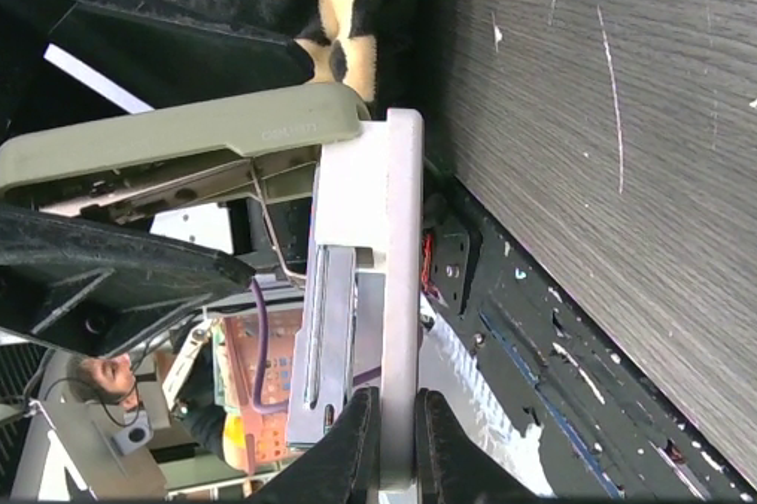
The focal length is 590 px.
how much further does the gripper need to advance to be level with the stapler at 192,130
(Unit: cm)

5.8 cm.

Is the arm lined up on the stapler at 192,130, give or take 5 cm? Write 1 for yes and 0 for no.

0

